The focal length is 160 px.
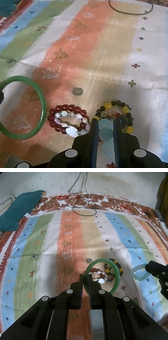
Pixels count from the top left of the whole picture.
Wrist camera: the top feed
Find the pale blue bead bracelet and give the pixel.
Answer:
(105, 136)

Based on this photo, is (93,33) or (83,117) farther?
(93,33)

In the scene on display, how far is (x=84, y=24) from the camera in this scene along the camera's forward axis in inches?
18.57

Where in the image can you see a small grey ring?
(77,91)

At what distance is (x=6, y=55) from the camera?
1.419 feet

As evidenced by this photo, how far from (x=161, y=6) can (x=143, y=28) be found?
0.21m

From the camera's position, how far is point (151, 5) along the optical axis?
1.724 ft

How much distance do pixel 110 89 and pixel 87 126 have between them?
0.09m

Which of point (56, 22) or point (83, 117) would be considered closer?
point (83, 117)

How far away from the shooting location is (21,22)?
551 mm

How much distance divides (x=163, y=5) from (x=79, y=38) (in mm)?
399

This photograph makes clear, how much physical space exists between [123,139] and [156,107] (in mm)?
216

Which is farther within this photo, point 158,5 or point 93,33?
point 158,5

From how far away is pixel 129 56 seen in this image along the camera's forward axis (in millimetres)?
364

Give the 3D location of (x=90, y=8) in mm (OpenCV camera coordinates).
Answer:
(18, -279, 532)

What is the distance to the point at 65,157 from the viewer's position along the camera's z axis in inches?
2.93

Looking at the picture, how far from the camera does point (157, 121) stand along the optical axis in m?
0.26

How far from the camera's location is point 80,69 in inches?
14.10

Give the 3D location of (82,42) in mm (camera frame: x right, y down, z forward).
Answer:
(-6, -114, 418)
